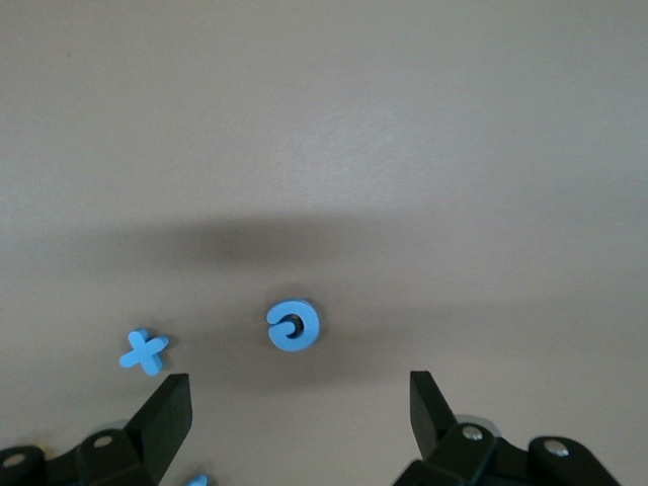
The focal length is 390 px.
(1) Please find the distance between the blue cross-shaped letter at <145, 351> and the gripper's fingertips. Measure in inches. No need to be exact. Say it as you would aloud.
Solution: five inches
